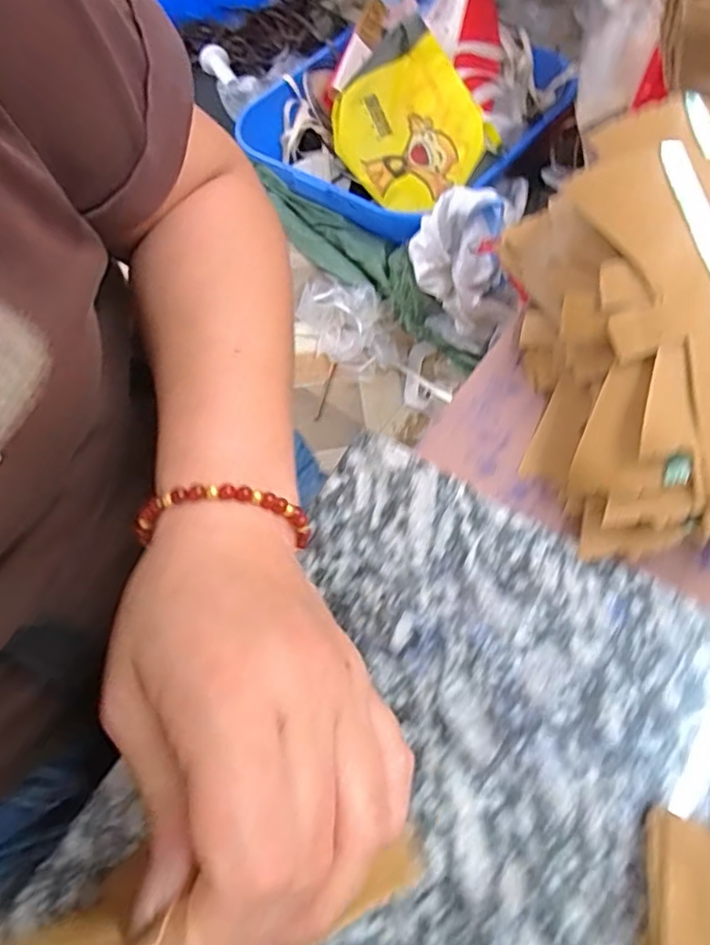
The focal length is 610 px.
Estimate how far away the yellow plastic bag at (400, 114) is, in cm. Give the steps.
Endpoints: (372, 53), (468, 180)
True span ~ 30.3 cm
Apparent span = sqrt((468 - 372)**2 + (180 - 53)**2) = 159 px
Distance from the camera = focal length * true span / apparent span = 610 * 30.3 / 159 = 116.2 cm
